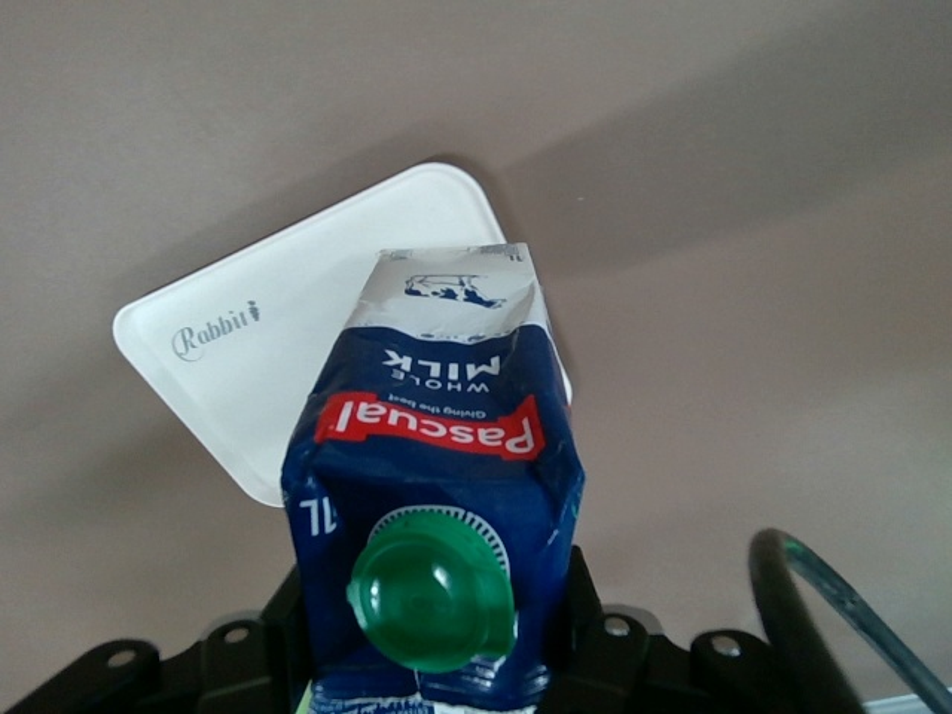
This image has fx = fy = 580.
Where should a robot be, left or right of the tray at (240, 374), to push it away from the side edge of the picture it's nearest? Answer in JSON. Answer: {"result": "left"}
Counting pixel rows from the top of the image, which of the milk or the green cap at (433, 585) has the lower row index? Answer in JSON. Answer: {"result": "the milk"}
